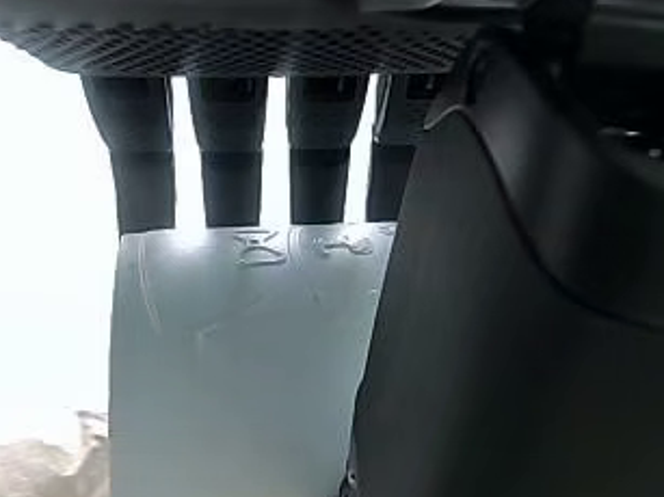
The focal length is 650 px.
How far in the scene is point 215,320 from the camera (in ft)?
0.35

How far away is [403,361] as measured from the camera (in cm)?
7.3

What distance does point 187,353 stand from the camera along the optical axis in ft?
0.35

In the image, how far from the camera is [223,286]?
0.358 feet

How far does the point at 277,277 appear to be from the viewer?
0.361ft

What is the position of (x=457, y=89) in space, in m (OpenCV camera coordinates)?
(0.012, -0.015, 0.063)

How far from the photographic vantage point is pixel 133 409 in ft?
0.35

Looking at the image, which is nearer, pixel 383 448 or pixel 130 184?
pixel 383 448

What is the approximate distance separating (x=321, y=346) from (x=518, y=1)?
0.207ft

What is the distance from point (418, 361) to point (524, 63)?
0.03 m

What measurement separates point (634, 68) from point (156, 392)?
83 millimetres

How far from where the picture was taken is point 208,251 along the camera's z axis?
0.11 meters

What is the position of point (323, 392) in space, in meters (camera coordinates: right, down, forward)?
(-0.002, 0.023, 0.106)

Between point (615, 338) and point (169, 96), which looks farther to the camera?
point (169, 96)

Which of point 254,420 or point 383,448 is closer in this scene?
point 383,448

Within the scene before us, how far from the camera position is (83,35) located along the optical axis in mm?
70
